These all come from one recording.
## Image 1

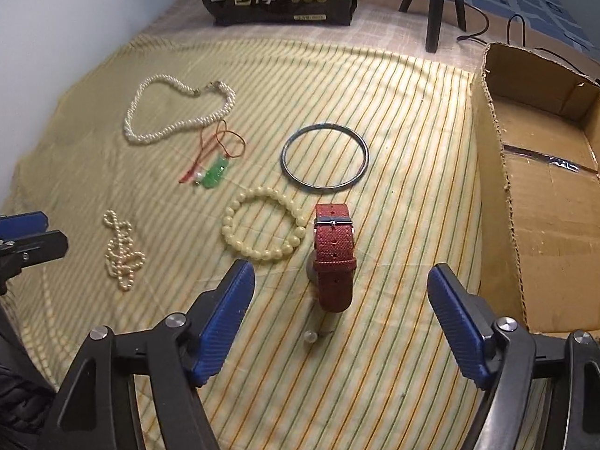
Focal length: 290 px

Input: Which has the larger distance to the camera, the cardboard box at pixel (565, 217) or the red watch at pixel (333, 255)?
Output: The cardboard box
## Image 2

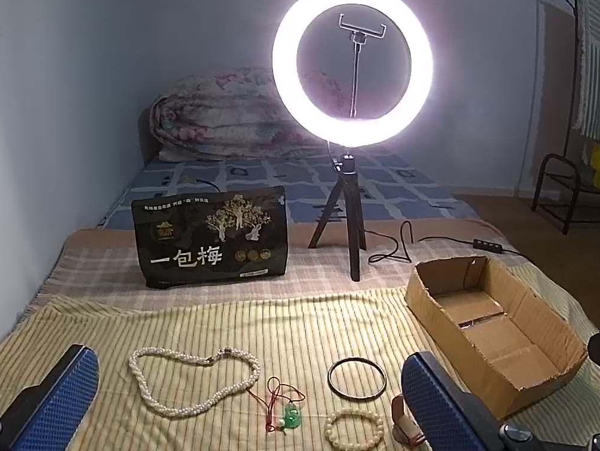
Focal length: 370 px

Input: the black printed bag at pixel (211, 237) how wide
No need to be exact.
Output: 144 mm
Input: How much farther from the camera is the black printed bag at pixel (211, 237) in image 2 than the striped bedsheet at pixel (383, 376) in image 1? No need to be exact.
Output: 422 mm
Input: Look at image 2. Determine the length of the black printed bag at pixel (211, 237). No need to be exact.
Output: 240 mm
